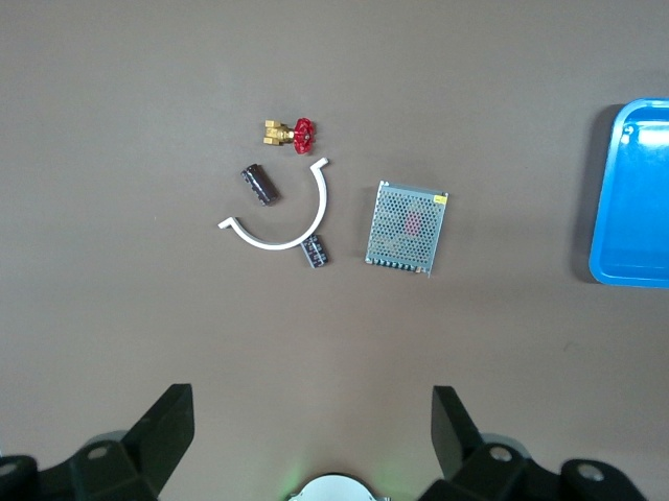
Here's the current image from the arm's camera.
Measured from the camera, the farther of the surface at x=609, y=482 and the surface at x=263, y=256 is the surface at x=263, y=256.
The range from the camera to the surface at x=642, y=108 is 54.6 cm.
The surface at x=615, y=197 is at a depth of 59.8 cm.
